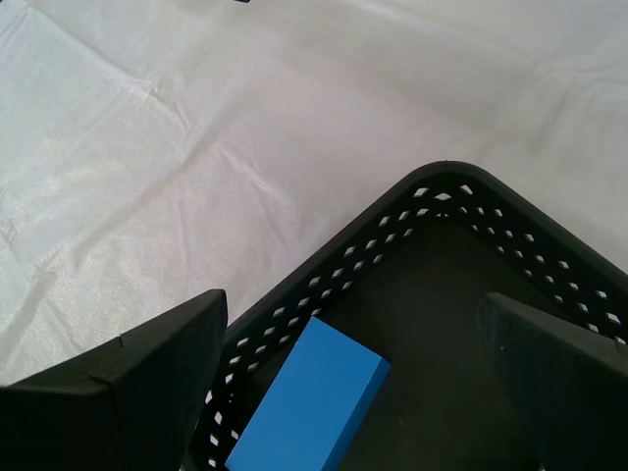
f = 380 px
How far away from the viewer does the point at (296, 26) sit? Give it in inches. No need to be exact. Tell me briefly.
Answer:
Along the camera's viewing axis, the point at (296, 26) is 13 inches out.
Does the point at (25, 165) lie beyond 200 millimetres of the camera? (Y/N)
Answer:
Y.
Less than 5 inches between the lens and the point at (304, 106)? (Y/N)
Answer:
N.
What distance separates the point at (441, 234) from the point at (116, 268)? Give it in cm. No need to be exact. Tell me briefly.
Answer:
The point at (441, 234) and the point at (116, 268) sit about 23 centimetres from each other.
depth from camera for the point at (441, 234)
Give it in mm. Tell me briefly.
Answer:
The point at (441, 234) has a depth from the camera of 234 millimetres.
